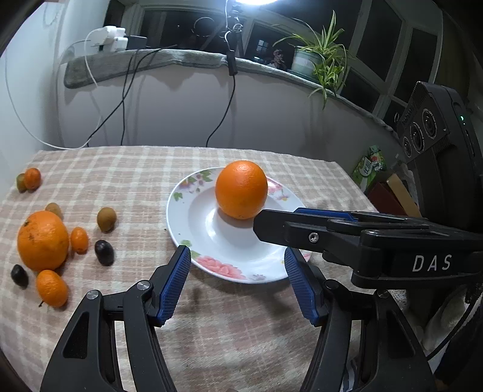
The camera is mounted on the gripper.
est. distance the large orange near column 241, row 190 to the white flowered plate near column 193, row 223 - 6.7 centimeters.
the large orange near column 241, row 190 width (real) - 6.3 centimeters.
